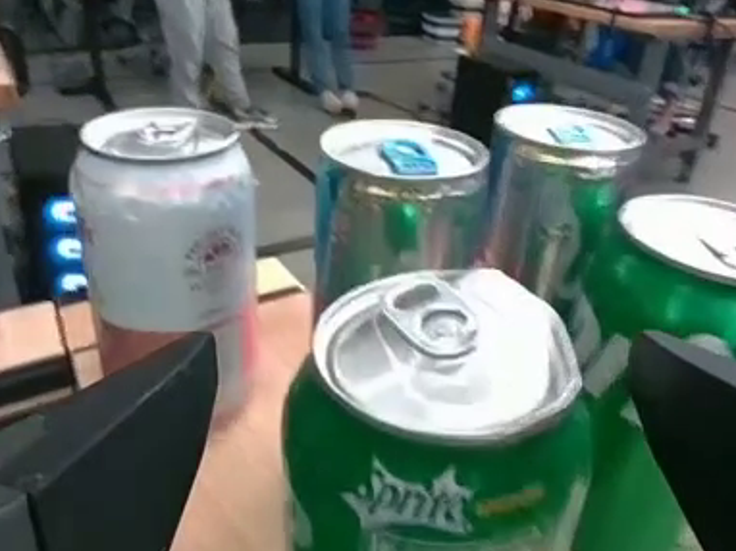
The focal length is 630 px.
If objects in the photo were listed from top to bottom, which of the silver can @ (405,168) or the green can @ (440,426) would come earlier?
the silver can
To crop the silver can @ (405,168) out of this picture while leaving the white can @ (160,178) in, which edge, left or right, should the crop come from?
right
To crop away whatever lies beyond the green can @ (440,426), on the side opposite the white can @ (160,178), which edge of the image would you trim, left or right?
right
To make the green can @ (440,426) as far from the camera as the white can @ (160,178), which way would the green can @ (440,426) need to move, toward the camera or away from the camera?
away from the camera
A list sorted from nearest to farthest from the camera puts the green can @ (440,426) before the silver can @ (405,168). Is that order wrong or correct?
correct
